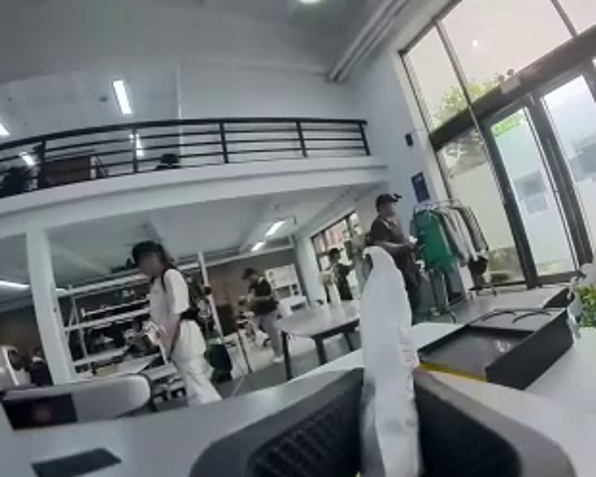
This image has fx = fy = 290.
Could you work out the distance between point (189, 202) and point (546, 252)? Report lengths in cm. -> About 465.0 centimeters, straight-line.
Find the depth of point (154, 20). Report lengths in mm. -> I'd estimate 4443 millimeters.
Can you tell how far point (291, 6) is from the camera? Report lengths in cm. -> Approximately 464.4 centimeters.
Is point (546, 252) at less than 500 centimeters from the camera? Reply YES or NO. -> YES
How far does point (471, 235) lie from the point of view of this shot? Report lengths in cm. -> About 317.2 centimeters from the camera.
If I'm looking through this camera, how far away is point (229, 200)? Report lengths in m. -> It's roughly 4.406 meters from the lens.
